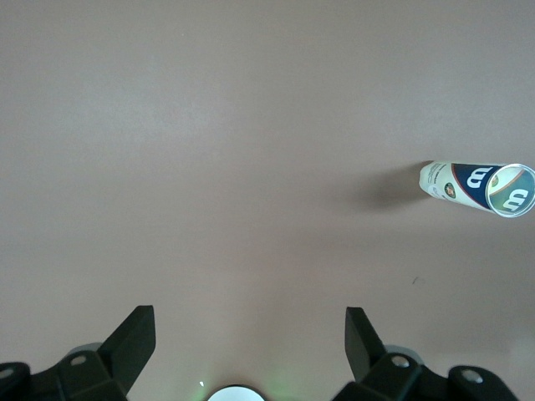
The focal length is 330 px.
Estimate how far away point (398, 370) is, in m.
0.100
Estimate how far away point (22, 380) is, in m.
0.100
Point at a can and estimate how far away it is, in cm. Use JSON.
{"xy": [500, 190], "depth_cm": 45.7}
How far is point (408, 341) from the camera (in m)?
0.717
